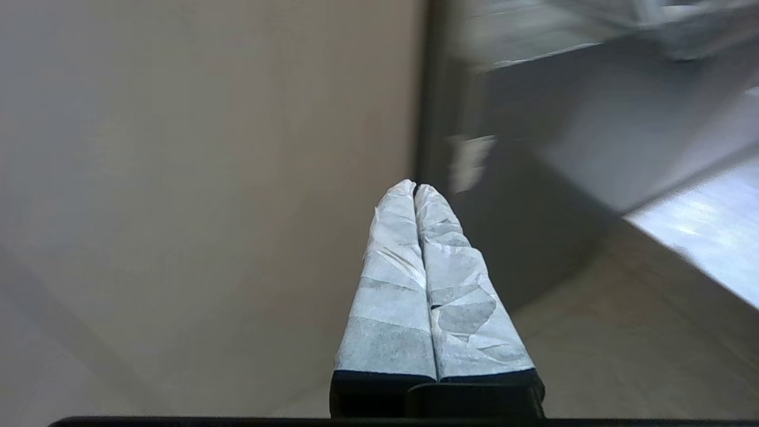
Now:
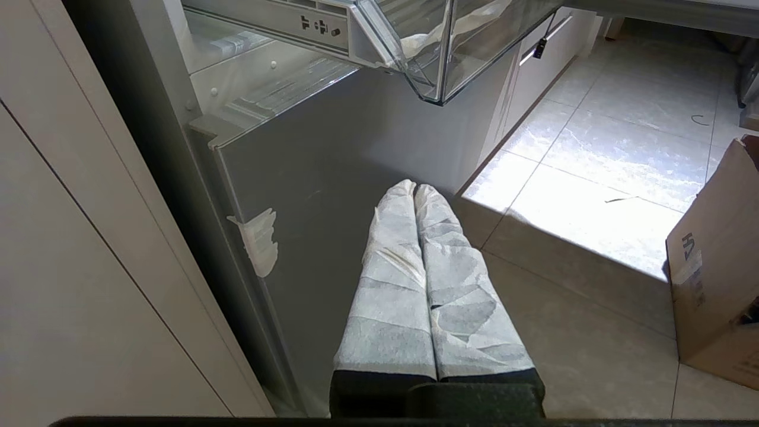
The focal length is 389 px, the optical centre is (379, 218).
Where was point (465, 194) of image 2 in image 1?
[630, 218]
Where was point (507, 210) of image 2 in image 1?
[676, 246]
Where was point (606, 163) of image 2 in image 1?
out of view
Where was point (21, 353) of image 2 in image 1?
[321, 180]
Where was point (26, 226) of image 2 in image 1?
[363, 92]
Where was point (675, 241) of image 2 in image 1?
out of view
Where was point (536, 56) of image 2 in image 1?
out of view
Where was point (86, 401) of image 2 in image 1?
[326, 237]
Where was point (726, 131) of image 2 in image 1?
out of view
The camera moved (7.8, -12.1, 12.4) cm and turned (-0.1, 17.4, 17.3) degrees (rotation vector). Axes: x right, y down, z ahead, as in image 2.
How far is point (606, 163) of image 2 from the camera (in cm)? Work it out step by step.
Match in image 1: out of view, so can't triangulate
Estimated depth ≈ 165.2 cm
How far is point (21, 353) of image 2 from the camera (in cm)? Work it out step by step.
Match in image 1: (321, 180)
Lens distortion: small
With the camera's turn undone = (321, 180) rotated by (0.1, -17.4, -17.3) degrees = (182, 215)
Shift in x = 182 - 21 = 161 px
Pixels from centre = 182 - 379 = -197 px
Depth = (focal length * move right - pixels from centre * move ahead) / shift = (389 * 7.8 - (-197) * 12.4) / 161 = (3034.2 - (-2442.8)) / 161 = 5477 / 161 = 34.0 cm
